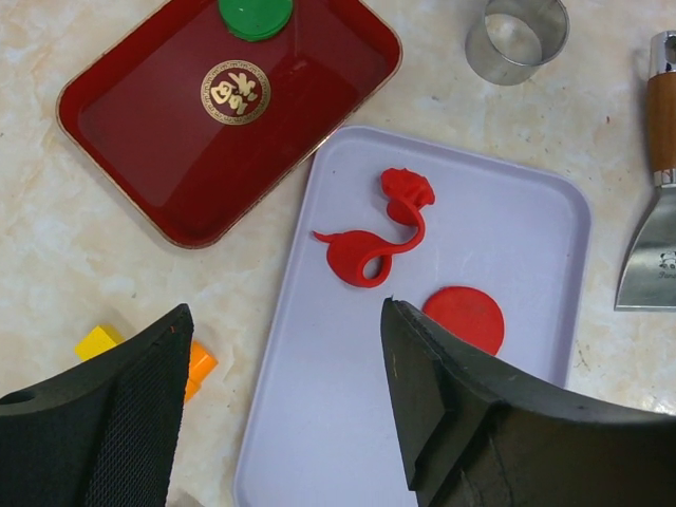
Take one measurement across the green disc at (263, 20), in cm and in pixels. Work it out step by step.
Real size ≈ 5.1 cm
Opposite edges: (224, 20), (287, 20)
Size in pixels = 287 − 224 = 63 px
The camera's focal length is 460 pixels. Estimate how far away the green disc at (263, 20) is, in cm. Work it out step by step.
Distance from the camera = focal length × real size / size in pixels = 460 × 5.1 / 63 = 37.2 cm
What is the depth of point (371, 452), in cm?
33.1
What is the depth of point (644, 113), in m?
0.38
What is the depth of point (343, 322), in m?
0.34
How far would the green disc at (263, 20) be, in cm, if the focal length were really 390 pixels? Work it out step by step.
Distance from the camera = focal length × real size / size in pixels = 390 × 5.1 / 63 = 31.6 cm
